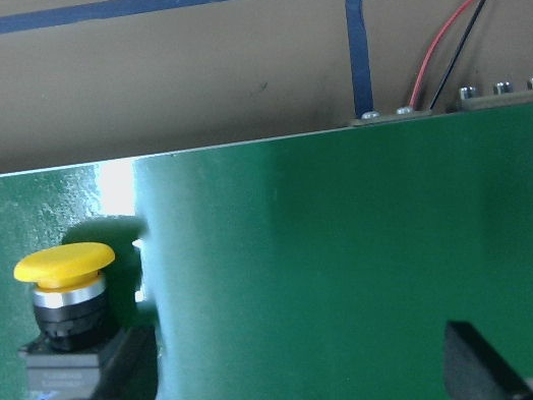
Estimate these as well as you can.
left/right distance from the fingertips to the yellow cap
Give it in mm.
96 millimeters to the left.
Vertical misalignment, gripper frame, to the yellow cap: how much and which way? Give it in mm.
8 millimeters up.
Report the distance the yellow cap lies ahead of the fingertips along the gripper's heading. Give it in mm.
46 millimeters.
